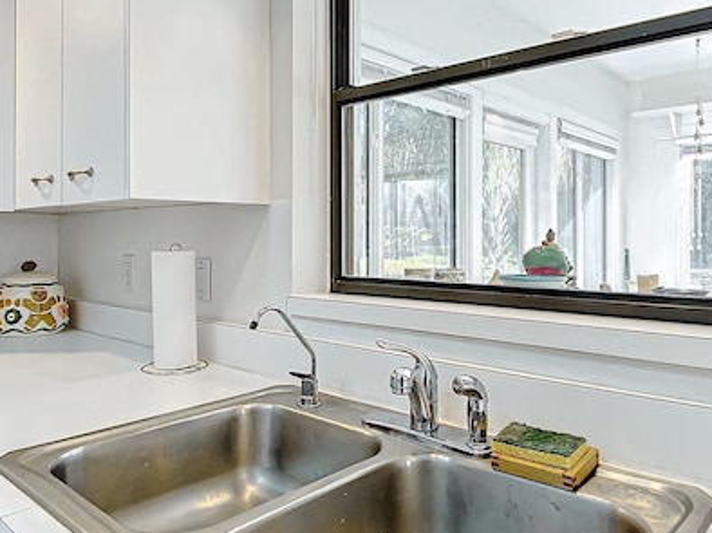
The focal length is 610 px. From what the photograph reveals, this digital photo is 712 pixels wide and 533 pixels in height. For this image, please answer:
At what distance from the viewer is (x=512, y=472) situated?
94cm

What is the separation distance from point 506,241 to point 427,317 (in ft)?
1.21

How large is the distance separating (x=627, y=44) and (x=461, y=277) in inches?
25.6

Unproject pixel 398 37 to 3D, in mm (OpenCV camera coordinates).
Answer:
(118, -627, 1633)

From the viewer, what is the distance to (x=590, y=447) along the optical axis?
0.96 metres

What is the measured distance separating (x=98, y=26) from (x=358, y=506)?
1.22 m

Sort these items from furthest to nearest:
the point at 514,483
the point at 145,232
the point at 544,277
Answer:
the point at 145,232 > the point at 544,277 > the point at 514,483

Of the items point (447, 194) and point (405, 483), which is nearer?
point (405, 483)

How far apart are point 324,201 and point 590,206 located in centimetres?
67

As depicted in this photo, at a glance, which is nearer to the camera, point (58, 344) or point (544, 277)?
point (544, 277)

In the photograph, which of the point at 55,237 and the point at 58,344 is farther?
the point at 55,237

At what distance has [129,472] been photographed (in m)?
1.19

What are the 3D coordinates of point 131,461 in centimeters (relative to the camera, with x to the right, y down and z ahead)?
(-41, 36, 119)

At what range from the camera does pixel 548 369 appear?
3.51 ft

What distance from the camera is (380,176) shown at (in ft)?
5.57

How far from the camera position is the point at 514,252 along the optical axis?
144cm

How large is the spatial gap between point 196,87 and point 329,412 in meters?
0.82

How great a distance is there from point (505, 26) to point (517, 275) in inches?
22.5

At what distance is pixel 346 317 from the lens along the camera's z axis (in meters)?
1.42

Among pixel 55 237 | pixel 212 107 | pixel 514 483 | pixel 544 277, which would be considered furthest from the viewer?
pixel 55 237

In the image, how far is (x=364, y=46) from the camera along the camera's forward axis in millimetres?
1622

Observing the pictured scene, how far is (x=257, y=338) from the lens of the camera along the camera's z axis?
161cm

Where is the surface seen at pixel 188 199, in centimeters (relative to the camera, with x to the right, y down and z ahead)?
(-39, -16, 148)
